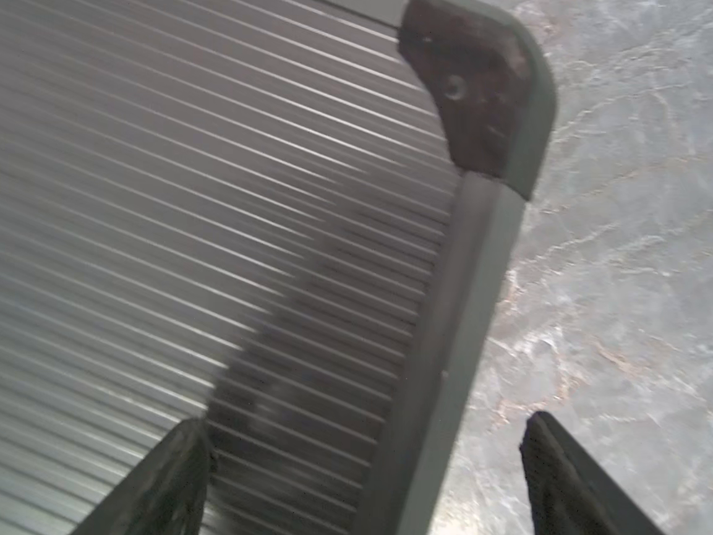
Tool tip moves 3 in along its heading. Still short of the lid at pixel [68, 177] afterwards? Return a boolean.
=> false
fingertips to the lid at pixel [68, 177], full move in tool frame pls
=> Move the gripper 7.8 cm left, 4.8 cm up and 3.9 cm forward.
